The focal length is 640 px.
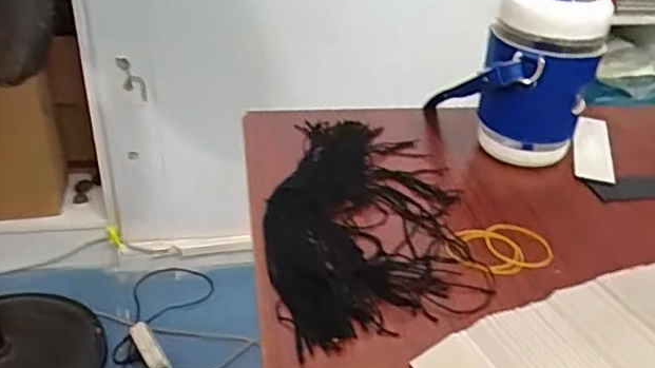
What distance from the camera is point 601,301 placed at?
385 millimetres

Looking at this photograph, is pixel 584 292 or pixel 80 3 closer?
pixel 584 292

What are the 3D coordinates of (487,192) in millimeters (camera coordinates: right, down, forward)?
(142, 8, 570)

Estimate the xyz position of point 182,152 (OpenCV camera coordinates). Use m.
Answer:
(-0.303, -0.066, 1.350)

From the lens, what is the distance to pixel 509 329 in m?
0.37

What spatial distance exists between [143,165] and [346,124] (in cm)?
89.7

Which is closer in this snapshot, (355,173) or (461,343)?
(461,343)

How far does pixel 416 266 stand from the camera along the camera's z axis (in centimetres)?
42.8

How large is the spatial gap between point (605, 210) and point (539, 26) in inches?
6.24

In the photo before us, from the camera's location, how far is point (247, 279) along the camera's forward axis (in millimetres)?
1509

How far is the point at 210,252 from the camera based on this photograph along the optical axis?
1.51 metres

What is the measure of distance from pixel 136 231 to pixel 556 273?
4.015 ft

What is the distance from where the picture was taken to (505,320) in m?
0.38

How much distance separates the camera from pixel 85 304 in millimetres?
1412

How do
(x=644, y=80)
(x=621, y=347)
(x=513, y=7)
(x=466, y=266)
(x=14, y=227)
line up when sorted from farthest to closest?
(x=644, y=80) → (x=14, y=227) → (x=513, y=7) → (x=466, y=266) → (x=621, y=347)

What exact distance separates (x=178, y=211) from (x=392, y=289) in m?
1.13

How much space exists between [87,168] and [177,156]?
1.223 feet

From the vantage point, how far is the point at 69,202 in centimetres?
150.7

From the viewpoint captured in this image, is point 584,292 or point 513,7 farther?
point 513,7

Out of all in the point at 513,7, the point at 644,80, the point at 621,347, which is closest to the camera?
the point at 621,347

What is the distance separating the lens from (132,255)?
149.9 cm

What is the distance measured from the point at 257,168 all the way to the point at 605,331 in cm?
35.3

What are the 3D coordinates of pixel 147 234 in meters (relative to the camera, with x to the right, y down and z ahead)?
(-0.425, 0.119, 1.514)
